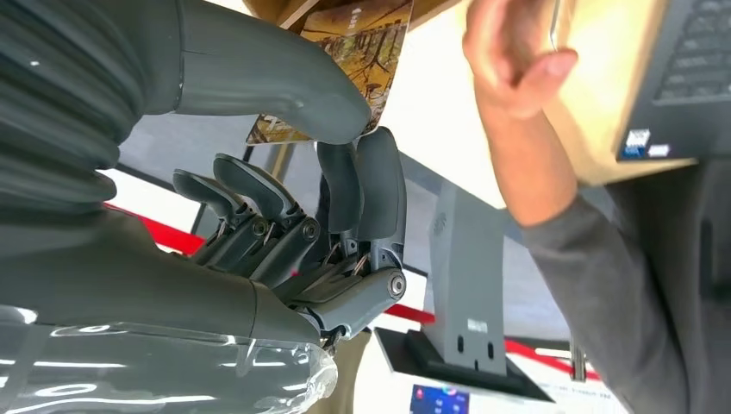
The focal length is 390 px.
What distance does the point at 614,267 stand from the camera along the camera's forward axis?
0.381 metres

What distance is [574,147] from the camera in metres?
0.383

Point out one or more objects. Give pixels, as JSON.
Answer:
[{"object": "card", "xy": [358, 56]}]

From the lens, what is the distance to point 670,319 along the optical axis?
0.396m

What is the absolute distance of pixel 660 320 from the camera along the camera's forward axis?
1.277 feet

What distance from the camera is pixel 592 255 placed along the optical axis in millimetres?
381

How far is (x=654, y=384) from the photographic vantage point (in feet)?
1.289
